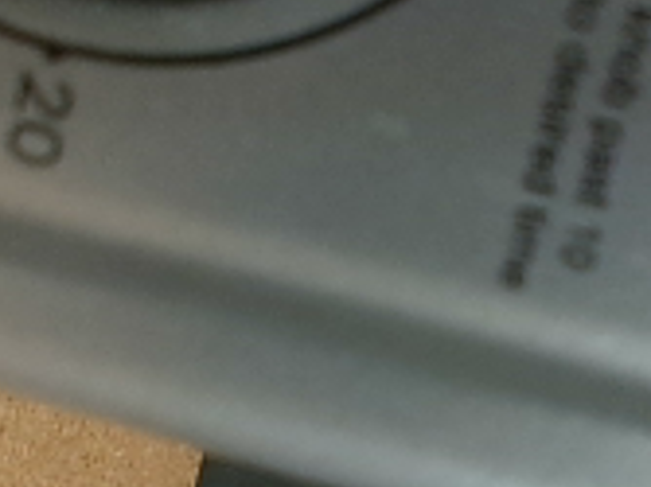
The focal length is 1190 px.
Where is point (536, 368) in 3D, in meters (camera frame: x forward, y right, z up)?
(0.054, 0.010, -0.006)

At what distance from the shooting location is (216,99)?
0.057 meters

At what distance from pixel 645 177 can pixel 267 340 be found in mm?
19

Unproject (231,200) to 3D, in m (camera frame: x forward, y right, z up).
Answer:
(0.057, -0.004, 0.002)

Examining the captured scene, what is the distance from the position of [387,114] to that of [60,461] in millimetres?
300

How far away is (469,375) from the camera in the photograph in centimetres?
5.5

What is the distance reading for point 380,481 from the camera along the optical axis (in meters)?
0.057

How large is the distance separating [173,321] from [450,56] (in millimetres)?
18

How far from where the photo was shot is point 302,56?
5.6 cm

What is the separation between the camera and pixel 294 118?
0.056 metres

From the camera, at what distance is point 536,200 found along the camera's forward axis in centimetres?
5.4

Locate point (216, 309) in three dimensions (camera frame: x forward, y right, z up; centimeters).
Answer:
(5.7, -0.5, -0.3)

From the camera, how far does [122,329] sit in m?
0.058

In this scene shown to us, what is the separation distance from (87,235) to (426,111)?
1.7 cm

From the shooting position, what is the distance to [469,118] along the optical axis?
5.5cm

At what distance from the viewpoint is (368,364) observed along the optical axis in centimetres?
5.6
